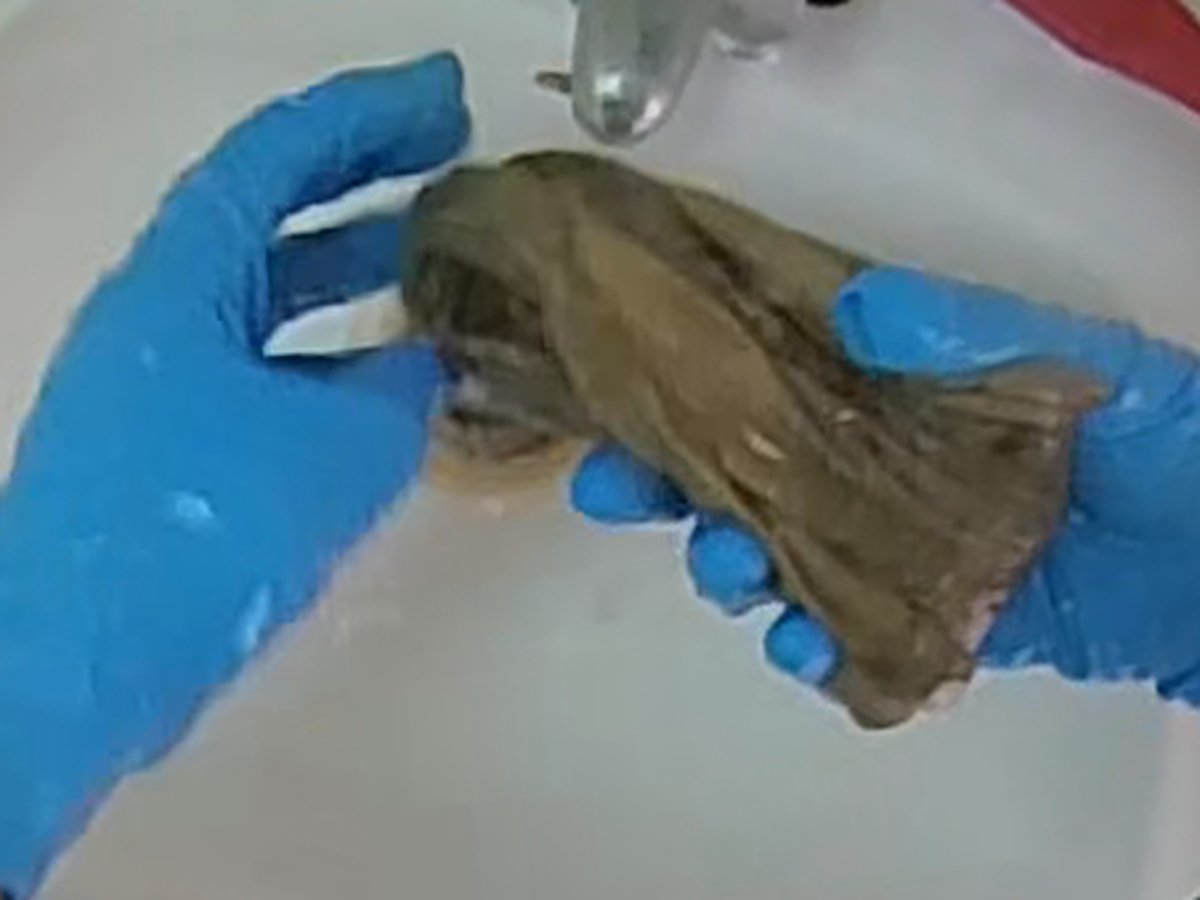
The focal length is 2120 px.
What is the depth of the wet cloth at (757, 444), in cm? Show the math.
Endpoints: (405, 217), (1044, 552)
True size ≈ 14.2 cm
Size in the image = √((1044 - 405)² + (552 - 217)²) = 721 px
Distance = focal length · true size / size in the image = 2120 · 14.2 / 721 = 41.8 cm
